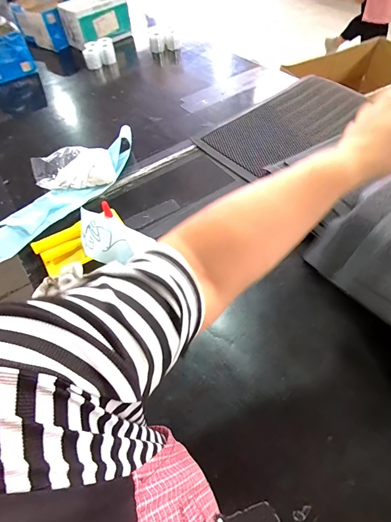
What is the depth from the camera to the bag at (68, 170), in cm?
83.3
